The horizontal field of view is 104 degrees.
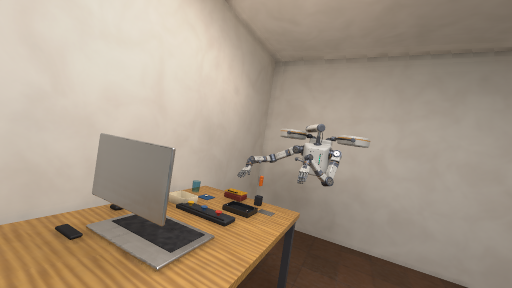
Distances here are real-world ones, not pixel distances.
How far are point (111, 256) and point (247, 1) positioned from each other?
236.0 cm

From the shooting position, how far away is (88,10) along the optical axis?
1.125 metres

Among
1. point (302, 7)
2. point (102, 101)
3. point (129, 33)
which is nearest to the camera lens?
point (102, 101)

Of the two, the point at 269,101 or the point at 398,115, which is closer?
the point at 398,115

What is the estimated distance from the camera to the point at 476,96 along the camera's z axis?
2339mm

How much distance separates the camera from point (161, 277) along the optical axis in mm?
727

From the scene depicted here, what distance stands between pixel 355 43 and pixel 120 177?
2.877 m

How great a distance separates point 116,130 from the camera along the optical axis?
134.2 cm

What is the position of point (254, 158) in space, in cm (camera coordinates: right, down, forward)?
(-1.4, 14.0, 194.4)

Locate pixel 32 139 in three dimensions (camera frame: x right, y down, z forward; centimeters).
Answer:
(-111.0, -2.2, 100.0)

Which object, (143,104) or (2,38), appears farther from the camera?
(143,104)

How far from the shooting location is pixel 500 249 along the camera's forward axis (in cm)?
218.5

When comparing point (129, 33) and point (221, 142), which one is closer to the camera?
point (129, 33)

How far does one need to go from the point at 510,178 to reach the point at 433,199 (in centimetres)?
72.1

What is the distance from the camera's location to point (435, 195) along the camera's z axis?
2448 millimetres

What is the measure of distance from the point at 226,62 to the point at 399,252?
3.180 meters

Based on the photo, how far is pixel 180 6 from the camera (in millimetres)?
1648

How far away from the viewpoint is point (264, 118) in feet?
11.128

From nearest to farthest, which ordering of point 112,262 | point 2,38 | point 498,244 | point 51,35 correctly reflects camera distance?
point 112,262
point 2,38
point 51,35
point 498,244

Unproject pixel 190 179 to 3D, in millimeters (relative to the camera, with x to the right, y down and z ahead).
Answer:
(-659, 357, 2024)

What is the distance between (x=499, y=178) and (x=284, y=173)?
8.096 feet

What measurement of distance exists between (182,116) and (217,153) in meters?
0.684

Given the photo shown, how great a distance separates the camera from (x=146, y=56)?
57.22 inches
